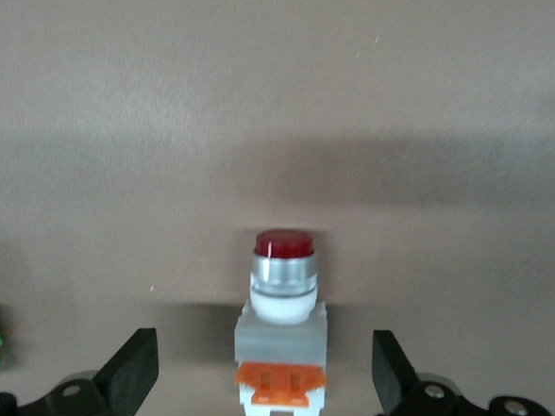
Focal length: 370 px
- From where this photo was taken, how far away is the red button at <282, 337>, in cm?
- 14.5cm
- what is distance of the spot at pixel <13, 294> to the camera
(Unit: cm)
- 17.8cm
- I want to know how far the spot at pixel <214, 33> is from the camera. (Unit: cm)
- 15.1cm
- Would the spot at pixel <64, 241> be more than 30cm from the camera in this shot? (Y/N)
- N
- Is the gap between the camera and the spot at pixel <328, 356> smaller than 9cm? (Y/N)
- N
